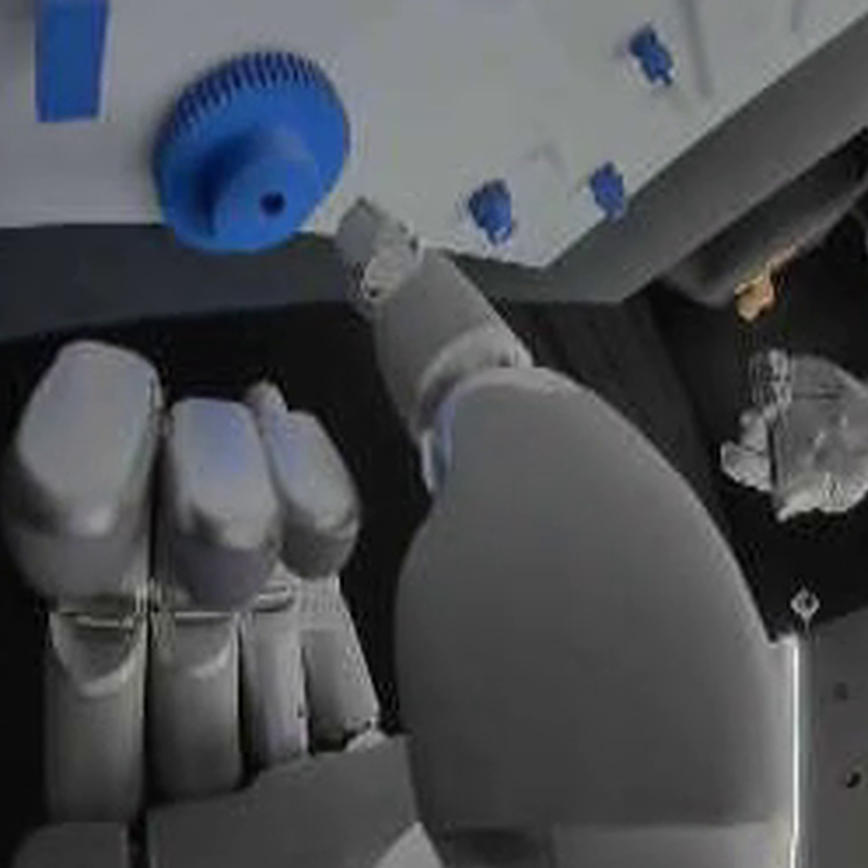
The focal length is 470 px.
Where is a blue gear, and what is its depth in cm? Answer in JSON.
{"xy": [250, 148], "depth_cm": 11.6}
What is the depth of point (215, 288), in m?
0.205
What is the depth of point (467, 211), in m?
0.235
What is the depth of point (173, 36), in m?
0.091
